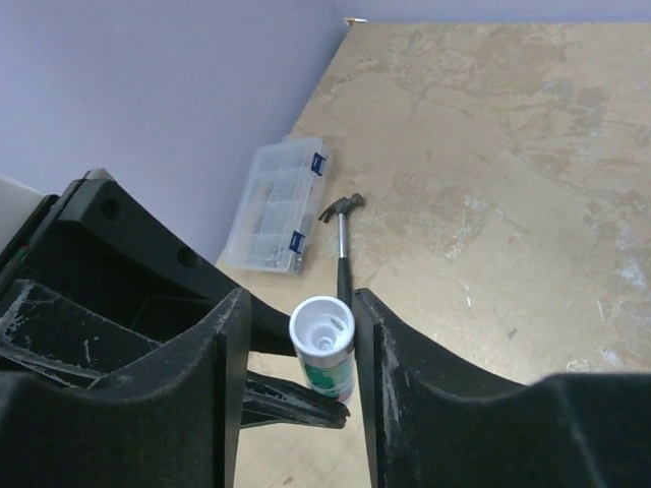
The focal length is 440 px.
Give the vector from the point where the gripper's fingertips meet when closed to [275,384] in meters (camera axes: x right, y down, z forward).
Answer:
(-0.010, 0.024, 0.015)

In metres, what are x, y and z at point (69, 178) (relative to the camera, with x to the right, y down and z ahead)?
(-0.361, -0.092, 0.605)

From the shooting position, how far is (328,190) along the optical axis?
0.64 m

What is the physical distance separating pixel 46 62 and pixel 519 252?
60.2 cm

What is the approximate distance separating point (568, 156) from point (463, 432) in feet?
1.54

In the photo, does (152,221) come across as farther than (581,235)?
No

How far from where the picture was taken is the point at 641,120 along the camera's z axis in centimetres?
41.6

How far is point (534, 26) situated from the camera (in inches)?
20.67

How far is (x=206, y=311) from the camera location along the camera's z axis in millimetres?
170

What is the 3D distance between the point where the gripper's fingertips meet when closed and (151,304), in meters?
0.06

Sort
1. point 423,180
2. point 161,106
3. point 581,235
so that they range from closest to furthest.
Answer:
point 581,235, point 423,180, point 161,106

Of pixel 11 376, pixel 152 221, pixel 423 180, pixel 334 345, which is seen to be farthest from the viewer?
pixel 423 180

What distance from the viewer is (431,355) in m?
0.10

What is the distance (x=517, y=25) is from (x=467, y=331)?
0.37m

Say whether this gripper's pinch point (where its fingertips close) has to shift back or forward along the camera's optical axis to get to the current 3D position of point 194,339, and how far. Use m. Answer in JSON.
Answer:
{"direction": "back", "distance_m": 0.045}

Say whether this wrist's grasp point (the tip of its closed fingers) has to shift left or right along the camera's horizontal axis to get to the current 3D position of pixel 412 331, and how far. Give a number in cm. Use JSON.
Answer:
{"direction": "right", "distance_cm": 3.0}

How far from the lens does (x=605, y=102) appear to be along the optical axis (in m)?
0.44

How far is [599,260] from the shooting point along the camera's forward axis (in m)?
0.40

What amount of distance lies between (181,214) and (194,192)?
0.04m

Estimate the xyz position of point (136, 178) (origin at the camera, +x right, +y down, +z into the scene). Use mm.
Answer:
(-289, -100, 663)

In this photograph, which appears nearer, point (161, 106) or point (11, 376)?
point (11, 376)

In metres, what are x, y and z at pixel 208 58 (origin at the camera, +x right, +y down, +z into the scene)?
(-0.180, -0.282, 0.665)

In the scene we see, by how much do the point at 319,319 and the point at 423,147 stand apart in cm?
46.7

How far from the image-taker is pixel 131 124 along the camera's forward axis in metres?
0.63

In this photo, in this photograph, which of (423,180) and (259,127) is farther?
(259,127)

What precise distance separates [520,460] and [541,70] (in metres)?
0.55

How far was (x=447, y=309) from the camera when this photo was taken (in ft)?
1.53
